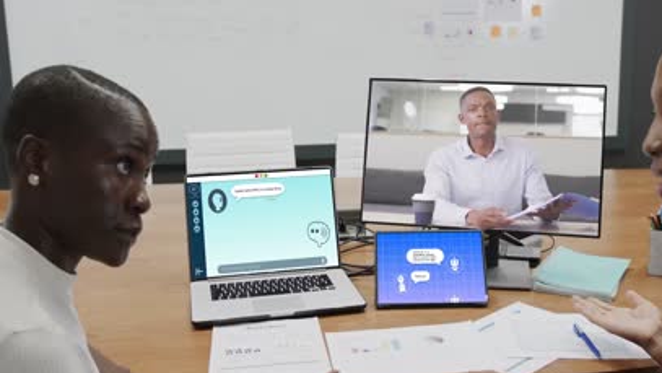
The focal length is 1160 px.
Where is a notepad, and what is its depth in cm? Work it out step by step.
Position in the image: (579, 274)
Edges: (534, 274), (622, 276)
Size in the image = √((622 − 534)² + (276 − 274)²) = 88 px
Real size ≈ 19.8 cm
Depth = focal length × real size / size in the image = 1160 × 19.8 / 88 = 261.0 cm
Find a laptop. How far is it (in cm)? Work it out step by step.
Position in the image: (264, 246)
Edges: (186, 210), (365, 302)
Size in the image = √((365 − 186)² + (302 − 210)²) = 201 px
Real size ≈ 43.8 cm
Depth = focal length × real size / size in the image = 1160 × 43.8 / 201 = 252.8 cm
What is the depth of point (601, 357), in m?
2.222
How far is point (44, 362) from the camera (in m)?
1.675
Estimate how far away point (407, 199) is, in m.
2.566
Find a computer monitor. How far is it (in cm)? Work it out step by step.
Position in the image: (495, 176)
Edges: (368, 147), (599, 160)
Size in the image = √((599 − 368)² + (160 − 147)²) = 231 px
Real size ≈ 50.4 cm
Depth = focal length × real size / size in the image = 1160 × 50.4 / 231 = 253.1 cm
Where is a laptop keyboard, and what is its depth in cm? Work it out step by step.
Position in the image: (270, 287)
Edges: (212, 292), (332, 282)
Size in the image = √((332 − 212)² + (292 − 282)²) = 120 px
Real size ≈ 25.8 cm
Depth = focal length × real size / size in the image = 1160 × 25.8 / 120 = 249.4 cm
